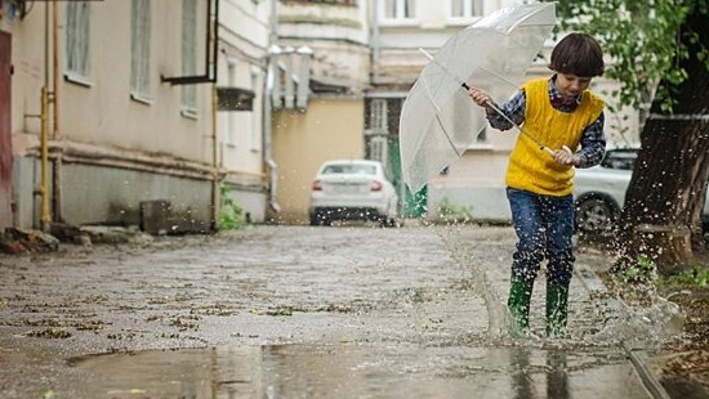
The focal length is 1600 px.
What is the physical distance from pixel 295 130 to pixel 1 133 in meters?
26.8

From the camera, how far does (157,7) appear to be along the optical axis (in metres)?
27.1

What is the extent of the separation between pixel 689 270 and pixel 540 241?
6.18 meters

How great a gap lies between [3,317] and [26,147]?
1062 cm

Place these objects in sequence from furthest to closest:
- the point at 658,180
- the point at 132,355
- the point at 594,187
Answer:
the point at 594,187 > the point at 658,180 > the point at 132,355

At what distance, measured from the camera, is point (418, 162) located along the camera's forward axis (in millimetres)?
8263

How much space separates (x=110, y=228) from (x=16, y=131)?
2460mm

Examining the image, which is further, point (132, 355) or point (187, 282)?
point (187, 282)

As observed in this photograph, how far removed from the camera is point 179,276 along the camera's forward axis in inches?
554

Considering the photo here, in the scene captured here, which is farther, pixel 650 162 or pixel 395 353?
pixel 650 162

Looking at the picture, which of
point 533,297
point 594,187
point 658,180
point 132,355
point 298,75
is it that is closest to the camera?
point 132,355

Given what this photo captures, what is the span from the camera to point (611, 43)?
60.2ft

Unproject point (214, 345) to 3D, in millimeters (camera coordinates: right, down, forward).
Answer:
(-660, 691, 7544)

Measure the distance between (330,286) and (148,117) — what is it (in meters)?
14.1

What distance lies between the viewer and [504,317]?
331 inches

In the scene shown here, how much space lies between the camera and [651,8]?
1755cm

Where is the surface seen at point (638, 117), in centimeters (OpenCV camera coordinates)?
(764, -220, 4285)

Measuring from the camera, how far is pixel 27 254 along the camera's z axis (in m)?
17.2

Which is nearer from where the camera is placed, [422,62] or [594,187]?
[594,187]

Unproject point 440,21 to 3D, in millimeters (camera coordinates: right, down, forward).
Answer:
(2516, -5240, 46797)

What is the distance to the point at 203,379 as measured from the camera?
6.08m

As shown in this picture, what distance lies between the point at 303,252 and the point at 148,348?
487 inches

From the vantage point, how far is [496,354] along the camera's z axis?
702cm
